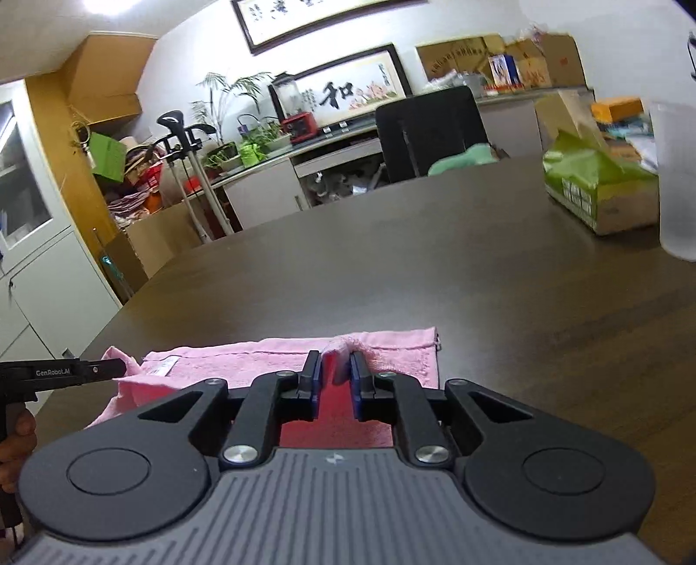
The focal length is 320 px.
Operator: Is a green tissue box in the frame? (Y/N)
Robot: Y
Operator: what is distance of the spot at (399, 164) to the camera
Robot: 124.9 centimeters
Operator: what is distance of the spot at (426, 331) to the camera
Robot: 22.5 centimeters
